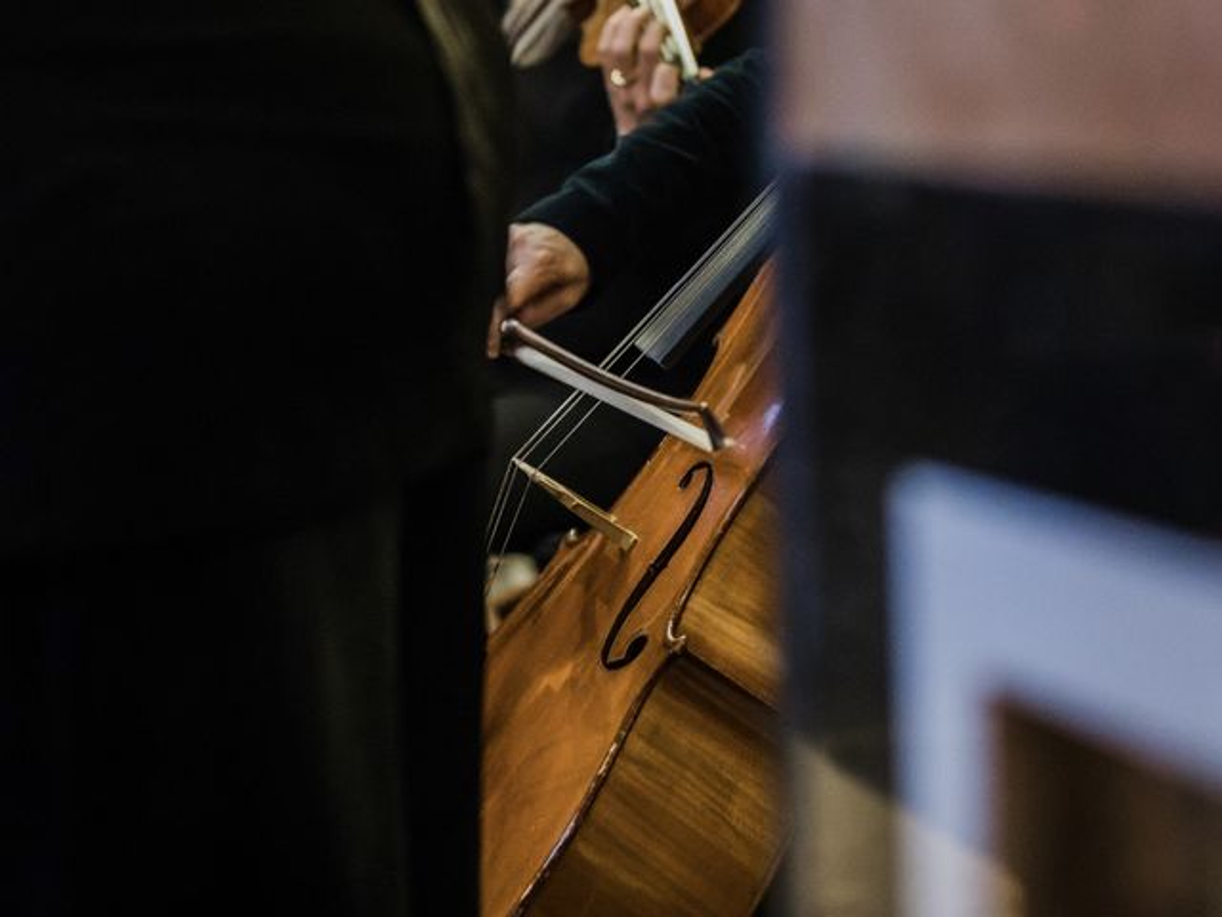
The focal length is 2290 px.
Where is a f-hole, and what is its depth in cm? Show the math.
Location: (655, 572)
Edge pixels: (608, 667), (709, 465)
Size in pixels = √((709 − 608)² + (667 − 465)²) = 226 px
True size ≈ 13.5 cm
Distance = focal length × true size / size in pixels = 2290 × 13.5 / 226 = 136.8 cm
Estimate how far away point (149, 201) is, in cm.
90.6
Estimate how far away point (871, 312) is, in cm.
71.4
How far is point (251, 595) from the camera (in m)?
0.943
